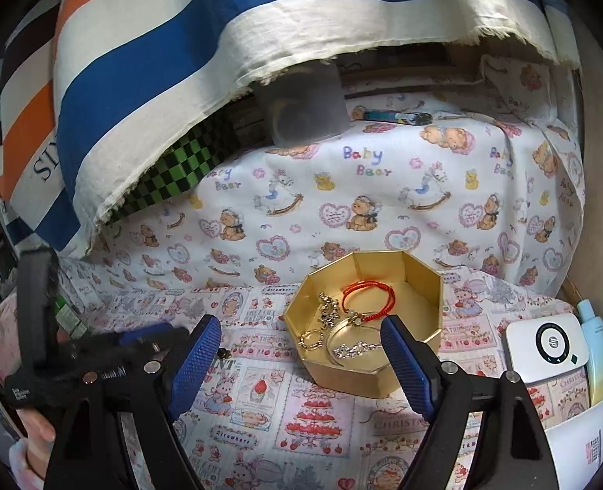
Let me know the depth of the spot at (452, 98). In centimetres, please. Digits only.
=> 20.6
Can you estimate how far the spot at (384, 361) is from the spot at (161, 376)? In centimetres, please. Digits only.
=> 15.0
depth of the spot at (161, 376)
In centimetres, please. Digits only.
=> 6.3
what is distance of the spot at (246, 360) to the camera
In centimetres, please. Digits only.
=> 19.8
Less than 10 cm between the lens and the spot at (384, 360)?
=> no
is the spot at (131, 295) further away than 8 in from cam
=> yes
